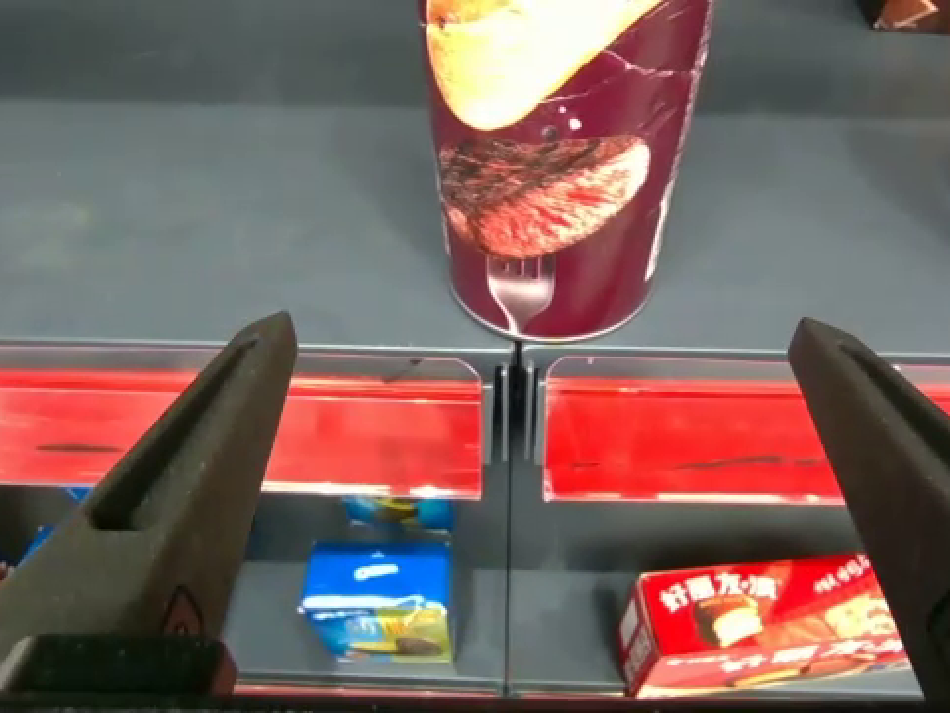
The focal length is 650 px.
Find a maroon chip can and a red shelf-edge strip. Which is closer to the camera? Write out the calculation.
Maroon chip can: at (565, 76), depth ≈ 13.3 cm
Red shelf-edge strip: at (652, 438), depth ≈ 19.1 cm
Comparison: 13.3 < 19.1
Closer: maroon chip can
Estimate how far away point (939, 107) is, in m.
0.275
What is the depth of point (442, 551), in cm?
44.0
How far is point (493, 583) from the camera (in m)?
0.552
